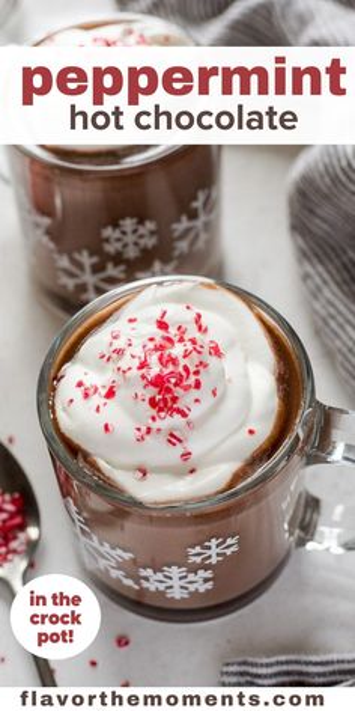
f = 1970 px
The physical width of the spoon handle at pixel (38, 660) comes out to 0.7 centimeters.
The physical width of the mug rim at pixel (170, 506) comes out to 8.6 centimeters.
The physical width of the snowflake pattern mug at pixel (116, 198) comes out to 7.3 centimeters.
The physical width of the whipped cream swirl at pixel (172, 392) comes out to 6.8 centimeters.
